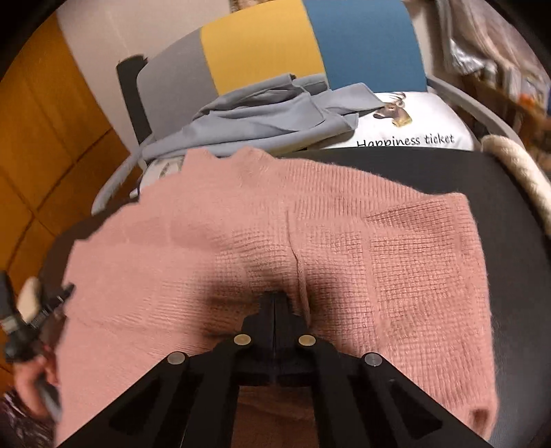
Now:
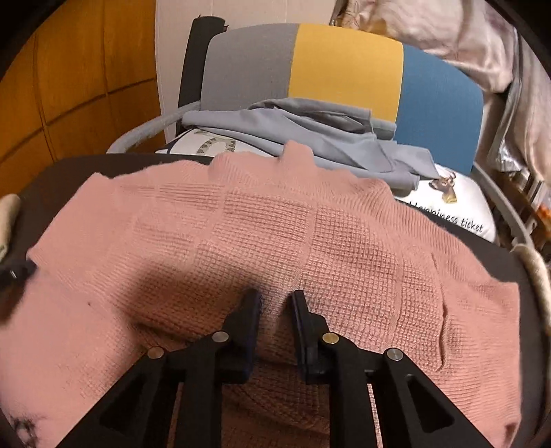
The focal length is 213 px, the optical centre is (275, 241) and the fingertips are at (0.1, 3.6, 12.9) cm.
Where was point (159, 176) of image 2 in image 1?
[119, 222]
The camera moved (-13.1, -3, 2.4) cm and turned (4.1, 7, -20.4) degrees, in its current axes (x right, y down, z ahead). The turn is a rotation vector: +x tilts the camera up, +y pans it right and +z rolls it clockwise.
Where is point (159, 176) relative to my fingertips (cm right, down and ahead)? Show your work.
Same point in image 1: (119, 222)
Lens distortion: too large to triangulate
Depth ≈ 20.0 cm
Right of the camera ≈ -12.6 cm
Down from the camera ≈ -7.1 cm
Offset = (right, down, depth) - fingertips = (-12.6, -7.1, 20.0) - (0.1, 3.6, 12.9) = (-12.7, -10.7, 7.1) cm
Between the fingers? no
